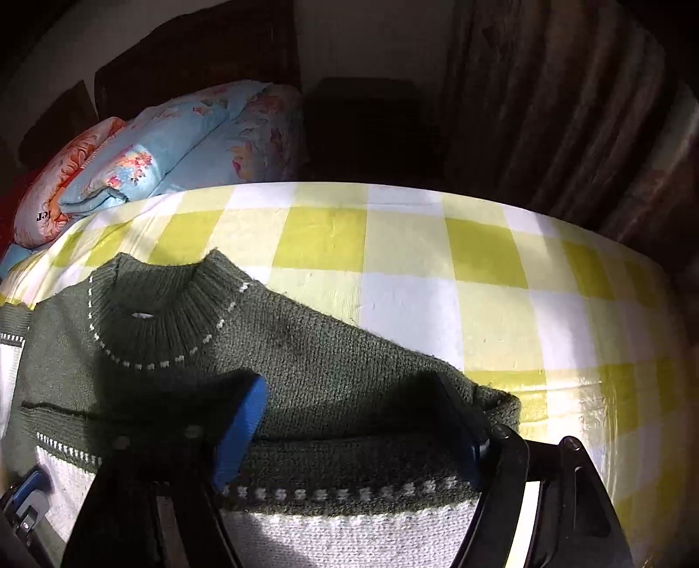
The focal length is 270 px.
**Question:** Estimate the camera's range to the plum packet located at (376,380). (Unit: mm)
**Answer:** No plum packet in view, so I can't say.

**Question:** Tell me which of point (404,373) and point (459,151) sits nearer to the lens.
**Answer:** Point (404,373).

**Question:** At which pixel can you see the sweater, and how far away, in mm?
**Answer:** (328,358), 116 mm

